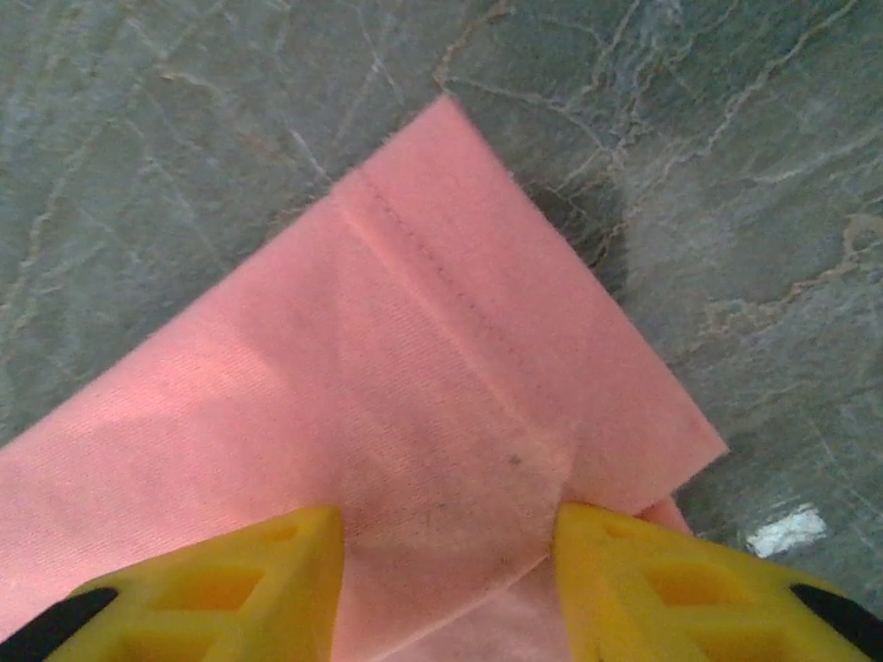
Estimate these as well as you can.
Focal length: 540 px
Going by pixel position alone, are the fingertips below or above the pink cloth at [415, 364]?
Below.
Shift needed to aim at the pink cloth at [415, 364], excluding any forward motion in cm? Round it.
1 cm to the left and 3 cm up.
